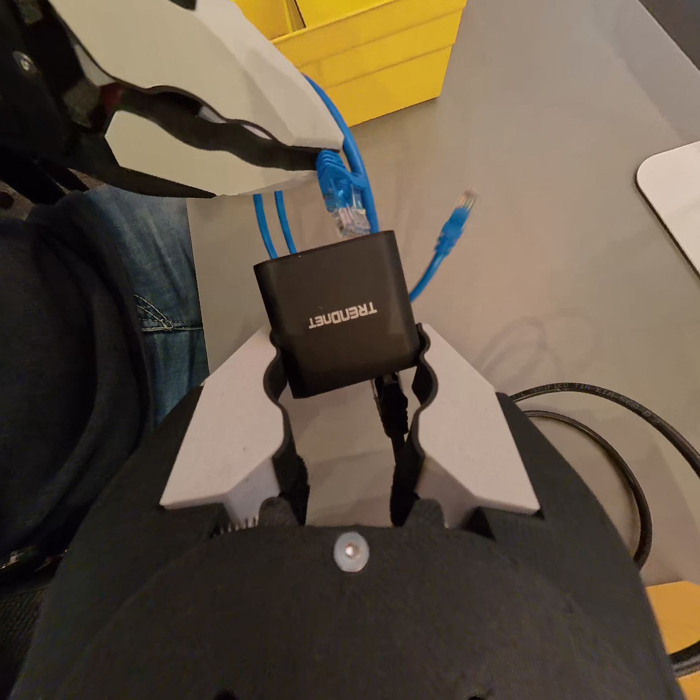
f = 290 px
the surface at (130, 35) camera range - 8.9 cm
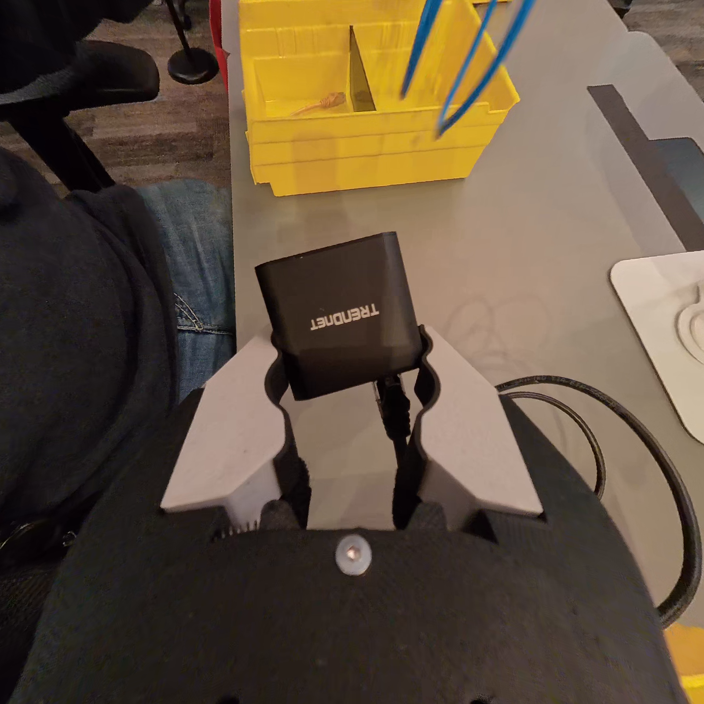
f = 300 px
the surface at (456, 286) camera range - 35.5 cm
